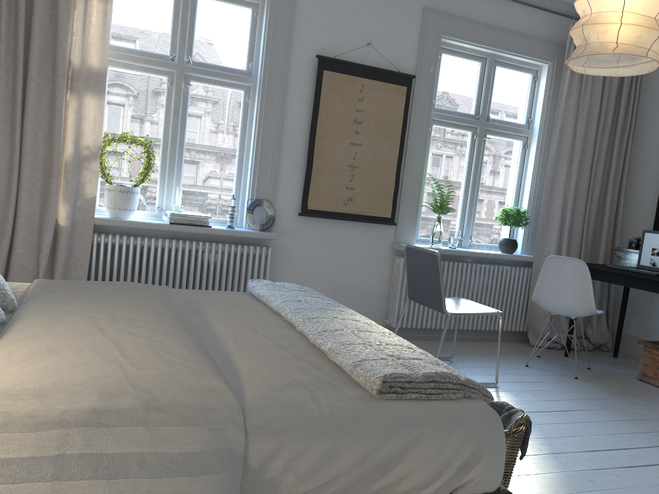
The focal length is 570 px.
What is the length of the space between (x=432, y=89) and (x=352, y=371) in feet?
11.0

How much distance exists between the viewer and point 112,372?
1296 millimetres

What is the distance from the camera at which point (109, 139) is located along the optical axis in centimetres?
362

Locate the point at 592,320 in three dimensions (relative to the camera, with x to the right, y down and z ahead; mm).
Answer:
(2228, 536, 4837)

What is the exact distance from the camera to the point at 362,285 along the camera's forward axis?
4.41m

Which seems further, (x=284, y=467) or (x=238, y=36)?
(x=238, y=36)

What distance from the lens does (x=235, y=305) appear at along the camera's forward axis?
229 centimetres

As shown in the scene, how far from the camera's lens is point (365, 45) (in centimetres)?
416

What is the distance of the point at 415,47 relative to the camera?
4297mm

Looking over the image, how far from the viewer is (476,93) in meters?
4.66

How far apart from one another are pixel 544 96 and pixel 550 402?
8.80 feet

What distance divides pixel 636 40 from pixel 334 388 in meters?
1.48

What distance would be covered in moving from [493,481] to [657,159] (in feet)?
13.9

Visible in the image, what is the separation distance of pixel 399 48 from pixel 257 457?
12.1ft

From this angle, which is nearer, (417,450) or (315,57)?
(417,450)

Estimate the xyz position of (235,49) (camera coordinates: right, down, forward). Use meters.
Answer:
(-0.65, -1.44, 3.96)

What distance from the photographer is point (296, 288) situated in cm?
263

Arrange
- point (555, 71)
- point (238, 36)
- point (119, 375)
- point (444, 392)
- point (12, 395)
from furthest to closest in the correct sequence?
point (555, 71) → point (238, 36) → point (444, 392) → point (119, 375) → point (12, 395)

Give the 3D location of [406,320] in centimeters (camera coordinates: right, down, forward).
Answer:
(59, 48, 441)

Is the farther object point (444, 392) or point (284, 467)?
point (444, 392)

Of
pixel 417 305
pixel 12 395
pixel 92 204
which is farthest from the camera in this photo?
pixel 417 305

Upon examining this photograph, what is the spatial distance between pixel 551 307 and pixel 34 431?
11.8 feet

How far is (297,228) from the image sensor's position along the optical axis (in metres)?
4.16
